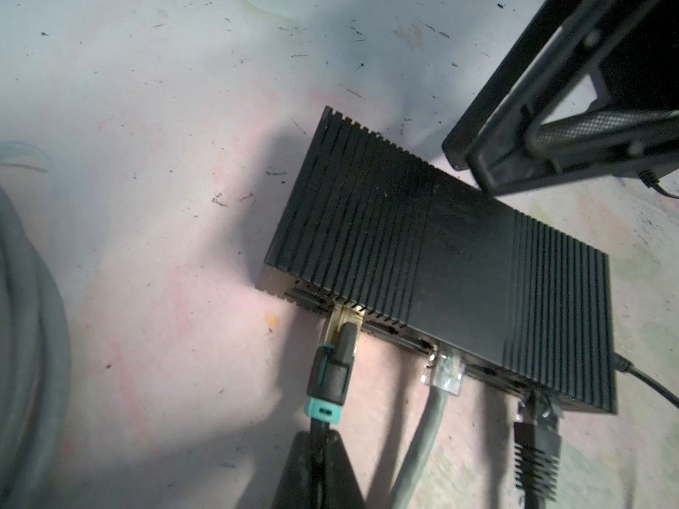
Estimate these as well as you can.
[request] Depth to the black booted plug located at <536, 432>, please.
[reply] Around 10.9 centimetres.
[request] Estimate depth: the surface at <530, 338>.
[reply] Around 11.5 centimetres.
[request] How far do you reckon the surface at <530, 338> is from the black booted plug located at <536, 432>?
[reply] Around 3.2 centimetres.
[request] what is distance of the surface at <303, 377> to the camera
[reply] Around 10.5 centimetres.
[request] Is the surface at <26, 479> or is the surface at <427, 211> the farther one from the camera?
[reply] The surface at <427, 211>.
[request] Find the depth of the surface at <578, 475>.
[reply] Around 13.0 centimetres.
